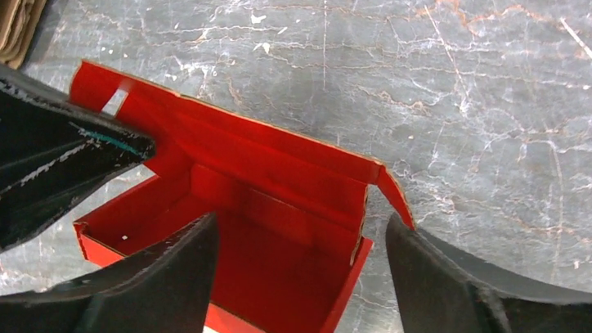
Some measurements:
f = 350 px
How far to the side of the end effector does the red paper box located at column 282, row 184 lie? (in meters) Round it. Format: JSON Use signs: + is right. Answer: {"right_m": -0.01}
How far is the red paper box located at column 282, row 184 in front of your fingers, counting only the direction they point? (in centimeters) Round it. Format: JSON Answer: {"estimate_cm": 3}
